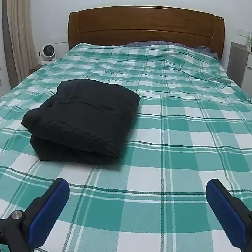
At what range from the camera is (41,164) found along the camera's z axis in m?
0.419

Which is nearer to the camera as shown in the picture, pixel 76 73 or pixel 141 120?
pixel 141 120

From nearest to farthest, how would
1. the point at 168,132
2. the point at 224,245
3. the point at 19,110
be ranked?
the point at 224,245
the point at 168,132
the point at 19,110

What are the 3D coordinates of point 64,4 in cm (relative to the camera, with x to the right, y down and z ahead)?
(-83.2, -159.2, 164.2)

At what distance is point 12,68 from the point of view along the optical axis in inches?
71.38

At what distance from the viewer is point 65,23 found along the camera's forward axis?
1.806 meters

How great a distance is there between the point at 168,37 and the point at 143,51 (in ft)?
1.545

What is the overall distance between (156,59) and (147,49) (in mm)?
148

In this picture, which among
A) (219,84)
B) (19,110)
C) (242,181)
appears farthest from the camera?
(219,84)

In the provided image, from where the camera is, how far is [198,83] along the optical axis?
1.008 meters

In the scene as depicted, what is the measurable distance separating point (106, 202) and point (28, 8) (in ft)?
8.579

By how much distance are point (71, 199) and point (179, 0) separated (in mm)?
2116

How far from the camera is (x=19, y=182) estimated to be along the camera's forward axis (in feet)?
1.183

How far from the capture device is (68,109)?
44.9 centimetres

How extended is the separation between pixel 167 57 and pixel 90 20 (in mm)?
1089

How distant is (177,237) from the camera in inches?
10.14

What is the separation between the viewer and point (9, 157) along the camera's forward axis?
435 millimetres

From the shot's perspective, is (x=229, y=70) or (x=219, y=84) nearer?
(x=219, y=84)

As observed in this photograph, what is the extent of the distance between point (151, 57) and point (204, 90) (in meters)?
0.714

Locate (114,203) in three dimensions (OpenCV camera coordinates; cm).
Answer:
(-2.7, 16.6, 32.9)

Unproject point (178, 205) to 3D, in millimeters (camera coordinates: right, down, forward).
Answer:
(112, 174, 320)

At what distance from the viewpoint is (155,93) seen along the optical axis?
833 mm
